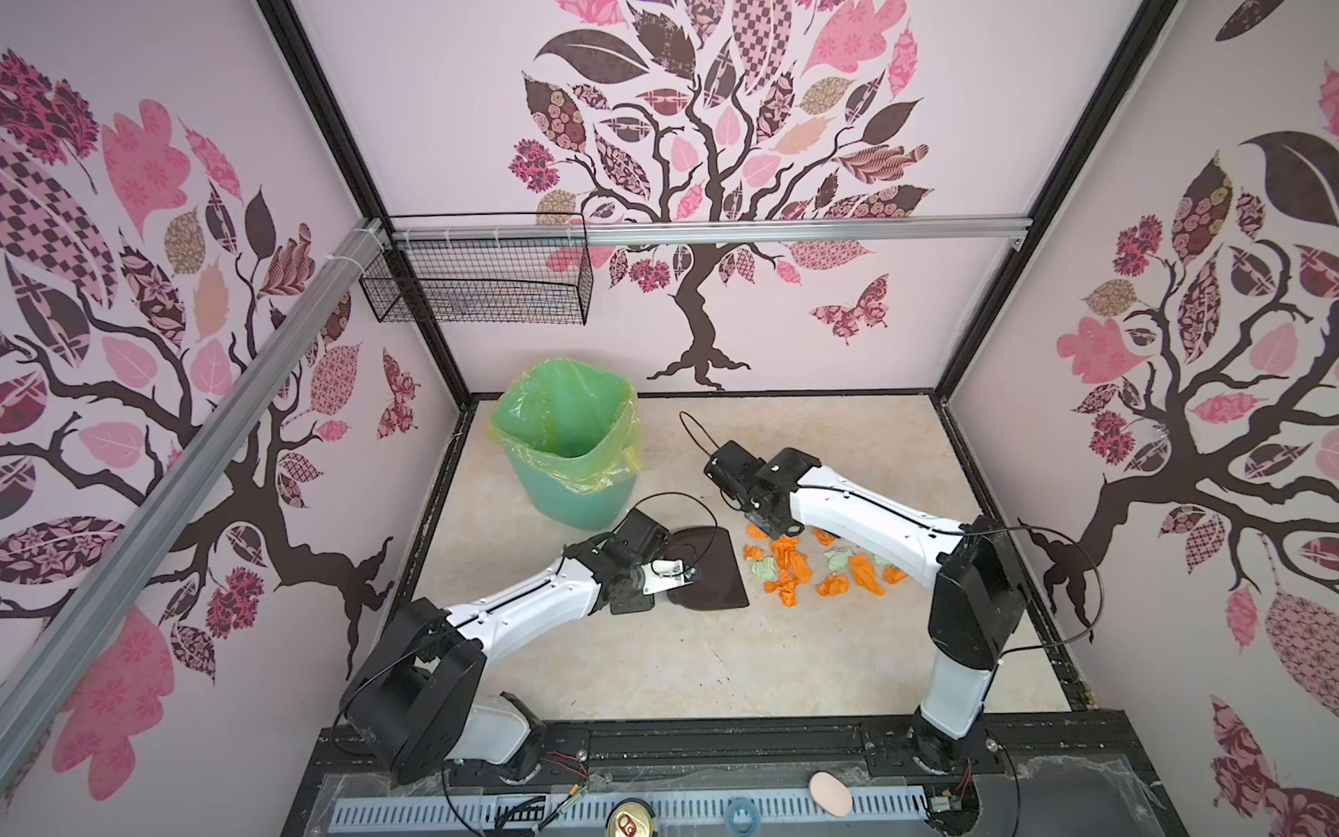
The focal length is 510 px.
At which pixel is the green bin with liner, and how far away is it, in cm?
(569, 431), 107.5 cm
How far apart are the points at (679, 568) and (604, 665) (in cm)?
22.5
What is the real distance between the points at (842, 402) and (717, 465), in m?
0.636
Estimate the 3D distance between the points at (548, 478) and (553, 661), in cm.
31.2
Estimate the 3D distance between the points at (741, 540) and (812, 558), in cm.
13.7
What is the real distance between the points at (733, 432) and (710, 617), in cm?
43.5
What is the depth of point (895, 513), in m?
0.531
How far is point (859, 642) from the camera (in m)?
0.866
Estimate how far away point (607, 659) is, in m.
0.853
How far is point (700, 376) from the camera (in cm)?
124.0
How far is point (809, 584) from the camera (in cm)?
93.2
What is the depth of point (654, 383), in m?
1.244
